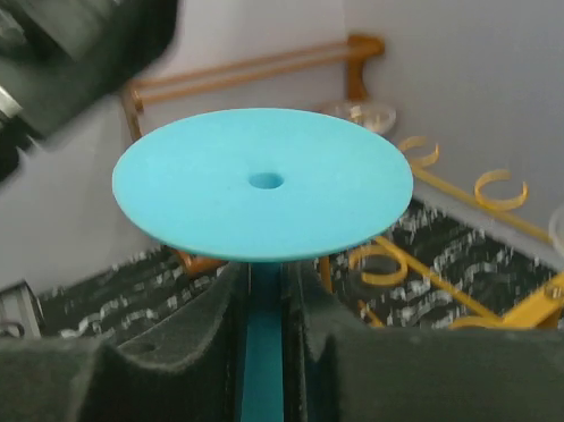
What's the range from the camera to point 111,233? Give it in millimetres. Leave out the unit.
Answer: 850
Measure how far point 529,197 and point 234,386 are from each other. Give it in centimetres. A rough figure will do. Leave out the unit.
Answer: 77
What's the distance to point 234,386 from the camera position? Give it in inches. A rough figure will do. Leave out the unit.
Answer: 4
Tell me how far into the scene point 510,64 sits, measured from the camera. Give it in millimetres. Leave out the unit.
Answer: 676
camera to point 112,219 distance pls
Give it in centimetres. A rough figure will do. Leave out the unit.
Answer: 84
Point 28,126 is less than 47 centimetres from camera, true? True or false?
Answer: true
